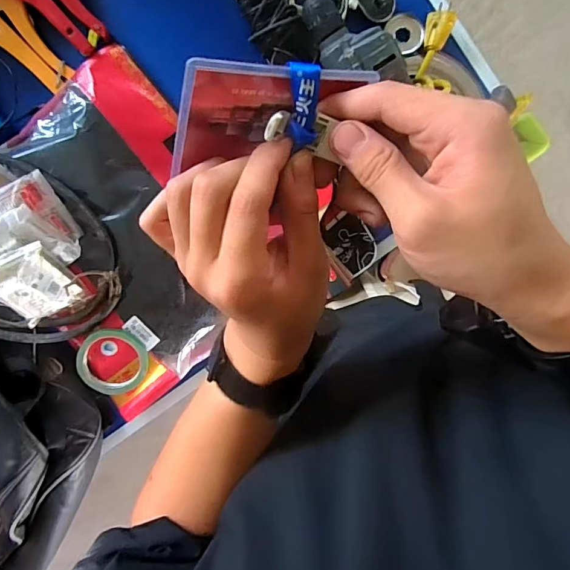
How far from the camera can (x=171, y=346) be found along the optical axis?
60.4 cm

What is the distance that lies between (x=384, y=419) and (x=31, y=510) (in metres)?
0.567

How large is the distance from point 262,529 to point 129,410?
16.37 inches

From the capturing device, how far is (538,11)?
1.221 meters

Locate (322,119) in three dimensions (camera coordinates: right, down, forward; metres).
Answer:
(0.018, -0.082, 0.203)

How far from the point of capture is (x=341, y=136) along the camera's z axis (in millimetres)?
201

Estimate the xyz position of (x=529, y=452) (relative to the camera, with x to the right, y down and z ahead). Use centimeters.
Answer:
(13.2, 9.0, 25.1)

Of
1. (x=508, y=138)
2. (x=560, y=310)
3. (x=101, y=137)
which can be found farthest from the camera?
(x=101, y=137)

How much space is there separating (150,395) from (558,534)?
1.735 feet

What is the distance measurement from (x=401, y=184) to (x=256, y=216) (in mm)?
66

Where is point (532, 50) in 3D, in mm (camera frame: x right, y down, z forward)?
(723, -695, 1257)

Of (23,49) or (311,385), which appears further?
(23,49)

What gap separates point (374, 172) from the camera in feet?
0.645

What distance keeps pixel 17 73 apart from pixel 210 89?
506 mm

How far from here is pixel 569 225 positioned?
1366 millimetres

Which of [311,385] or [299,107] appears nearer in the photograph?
[299,107]

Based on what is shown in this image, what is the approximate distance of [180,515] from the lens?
319 mm

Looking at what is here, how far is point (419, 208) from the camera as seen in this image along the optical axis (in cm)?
18.4

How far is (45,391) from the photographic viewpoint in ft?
1.890

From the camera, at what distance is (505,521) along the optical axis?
224 millimetres

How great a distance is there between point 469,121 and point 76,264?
52.0cm

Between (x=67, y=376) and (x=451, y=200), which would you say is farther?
(x=67, y=376)

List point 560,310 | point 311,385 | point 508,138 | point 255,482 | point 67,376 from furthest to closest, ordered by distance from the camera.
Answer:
point 67,376 > point 311,385 > point 255,482 > point 560,310 > point 508,138
